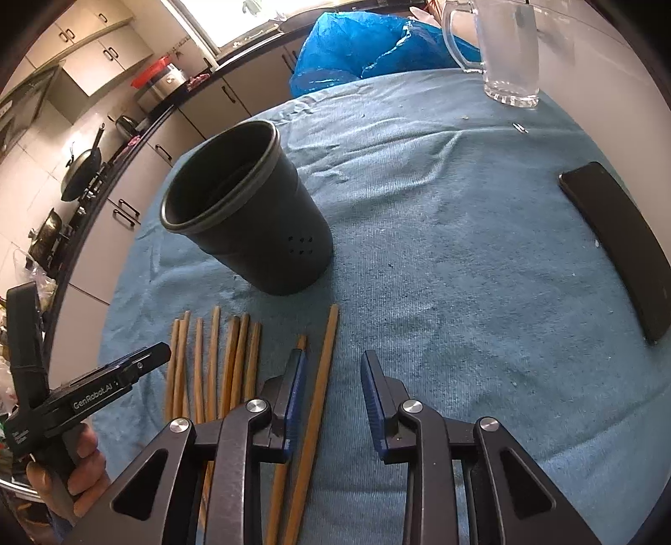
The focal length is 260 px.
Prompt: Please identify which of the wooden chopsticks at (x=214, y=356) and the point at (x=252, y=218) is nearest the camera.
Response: The point at (x=252, y=218)

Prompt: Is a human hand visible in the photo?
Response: Yes, a human hand is visible.

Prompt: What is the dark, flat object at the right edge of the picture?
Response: A smartphone

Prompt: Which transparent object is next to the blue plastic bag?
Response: A clear glass mug is next to the blue plastic bag.

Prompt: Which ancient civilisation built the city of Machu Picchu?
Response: The Inca civilisation built Machu Picchu.

